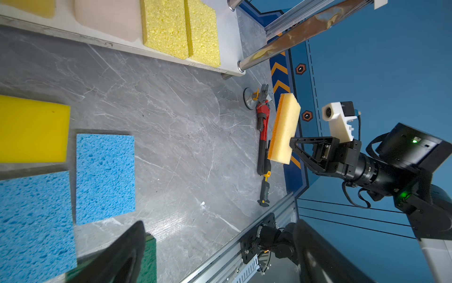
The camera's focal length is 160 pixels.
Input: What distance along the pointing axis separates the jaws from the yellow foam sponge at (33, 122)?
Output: 11.9 cm
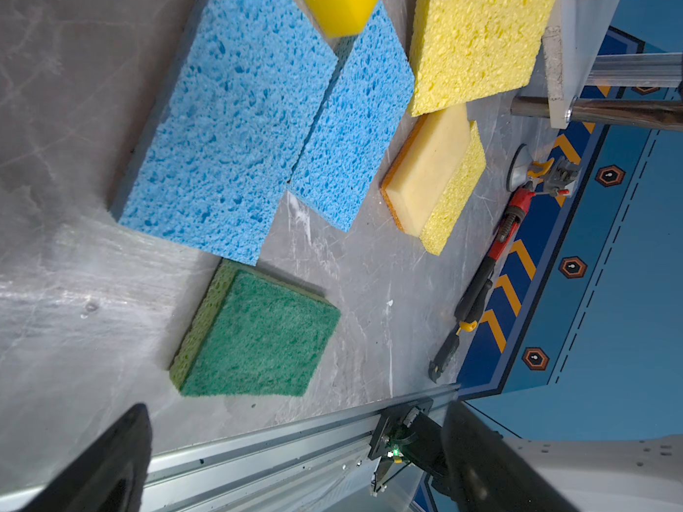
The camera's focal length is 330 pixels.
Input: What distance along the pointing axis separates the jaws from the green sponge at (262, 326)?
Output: 9.5 cm
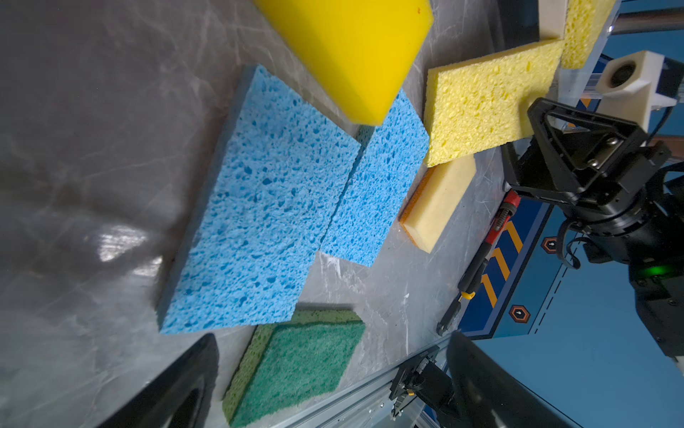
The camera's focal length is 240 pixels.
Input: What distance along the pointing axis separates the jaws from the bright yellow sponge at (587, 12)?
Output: 16.4 cm
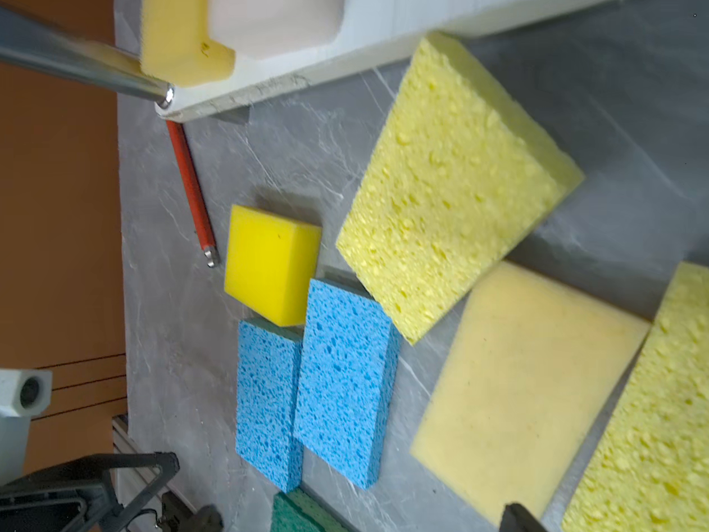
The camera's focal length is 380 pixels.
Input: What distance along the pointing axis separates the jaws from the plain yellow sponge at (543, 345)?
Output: 8.0 cm
